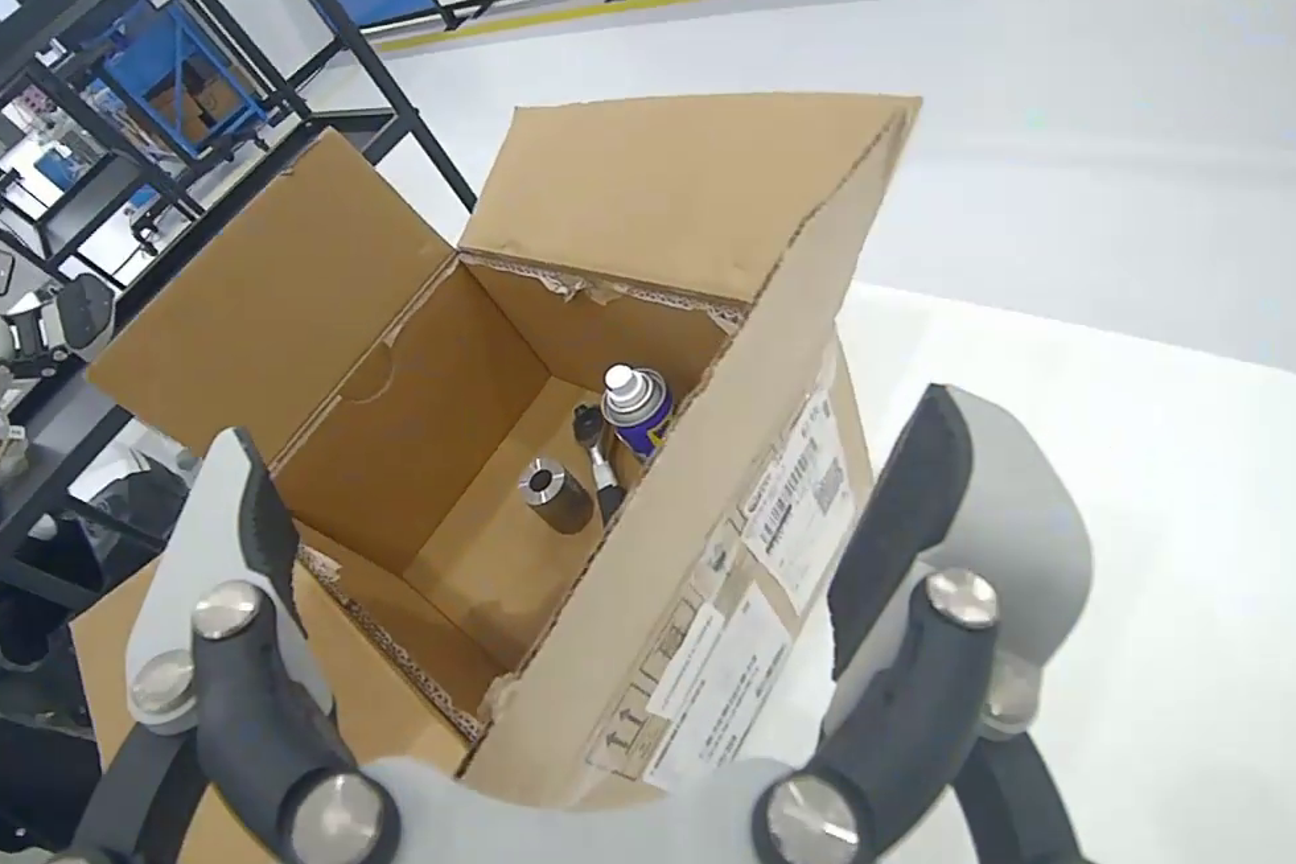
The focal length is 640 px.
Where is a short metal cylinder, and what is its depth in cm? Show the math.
Position in the image: (551, 490)
Edge pixels: (527, 469), (586, 524)
Size in pixels = √((586 − 527)² + (524 − 469)²) = 81 px
Real size ≈ 5.9 cm
Distance from the camera = focal length × real size / size in pixels = 640 × 5.9 / 81 = 46.6 cm
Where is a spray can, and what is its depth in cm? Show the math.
Position in the image: (640, 398)
Edge pixels: (629, 447), (643, 369)
Size in pixels = √((643 − 629)² + (447 − 369)²) = 79 px
Real size ≈ 4.9 cm
Distance from the camera = focal length × real size / size in pixels = 640 × 4.9 / 79 = 39.7 cm
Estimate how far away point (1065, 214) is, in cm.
118.1
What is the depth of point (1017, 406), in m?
0.384
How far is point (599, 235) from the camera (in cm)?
40.1
